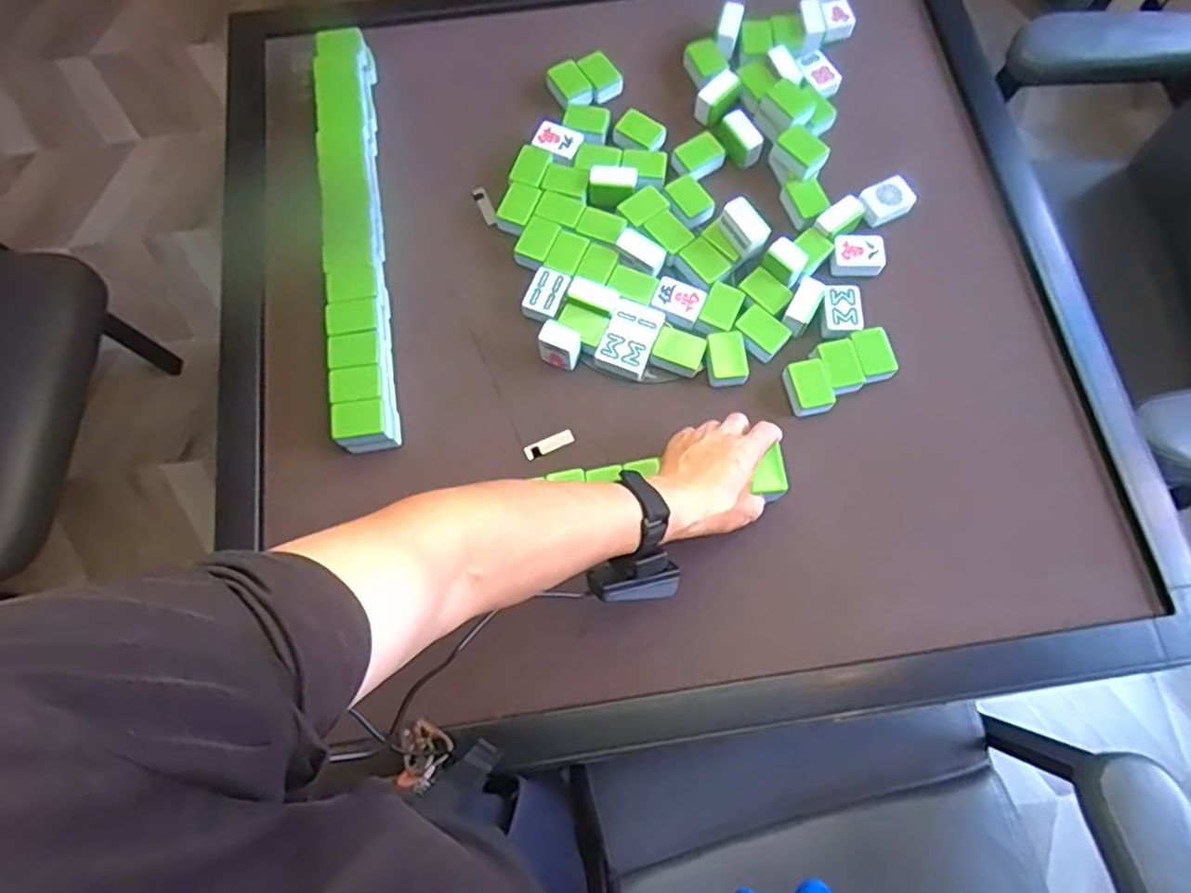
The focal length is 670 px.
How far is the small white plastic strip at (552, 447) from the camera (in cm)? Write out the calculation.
Endpoints: (525, 455), (573, 434)
Actual size ≈ 5.4 cm
Size in pixels = √((573 − 525)² + (455 − 434)²) = 52 px
Depth = focal length × actual size ÷ size in pixels = 670 × 5.4 ÷ 52 = 69.6 cm
